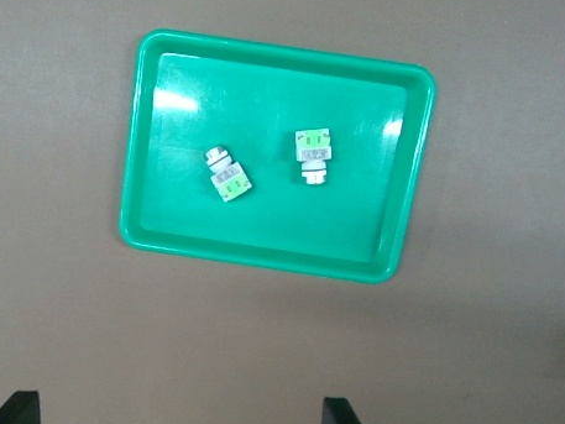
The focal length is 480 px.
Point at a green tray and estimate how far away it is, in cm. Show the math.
Location: (209, 90)
Opposite edges: (128, 135), (416, 177)
Apparent size = sqrt((416 - 128)^2 + (177 - 135)^2) = 291 px
Physical size: about 33.4 cm
Distance from the camera = focal length * physical size / apparent size = 480 * 33.4 / 291 = 55.1 cm
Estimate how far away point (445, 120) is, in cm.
55.9
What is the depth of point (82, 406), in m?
0.649
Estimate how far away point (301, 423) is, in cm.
64.3
